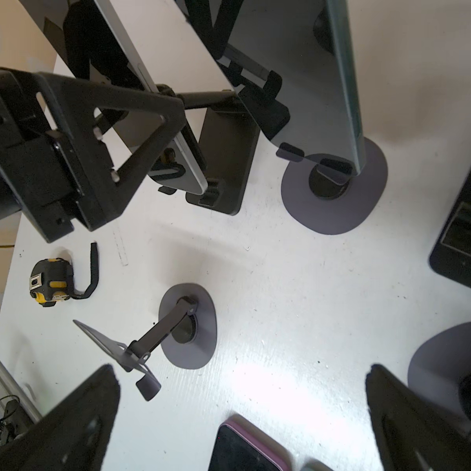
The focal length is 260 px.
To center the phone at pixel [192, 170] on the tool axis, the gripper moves 3.5 centimetres to the left and 3.4 centimetres up.
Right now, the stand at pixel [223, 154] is 22.2 centimetres from the gripper tips.
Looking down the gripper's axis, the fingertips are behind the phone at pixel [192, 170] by 13.7 centimetres.
